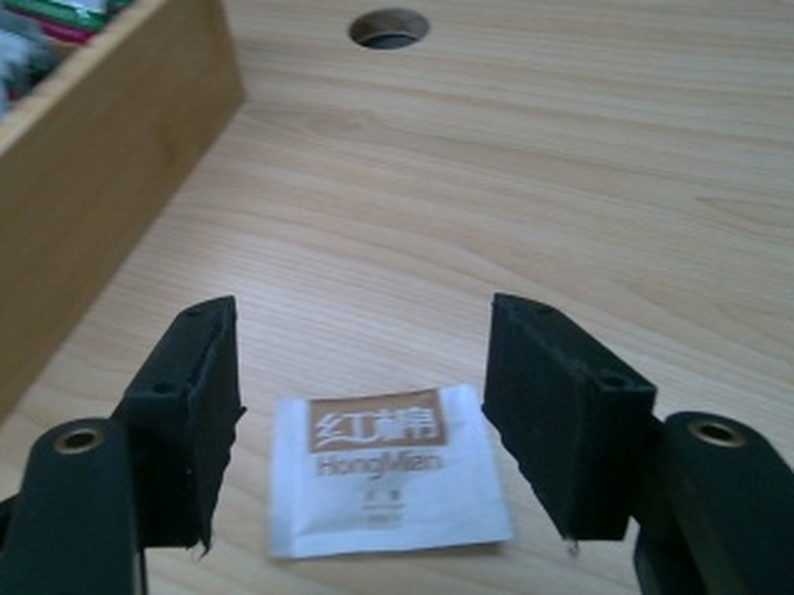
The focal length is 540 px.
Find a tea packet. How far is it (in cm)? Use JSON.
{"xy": [380, 467], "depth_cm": 17.2}
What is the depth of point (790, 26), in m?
0.29
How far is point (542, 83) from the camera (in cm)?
28.3
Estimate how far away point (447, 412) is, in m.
0.18
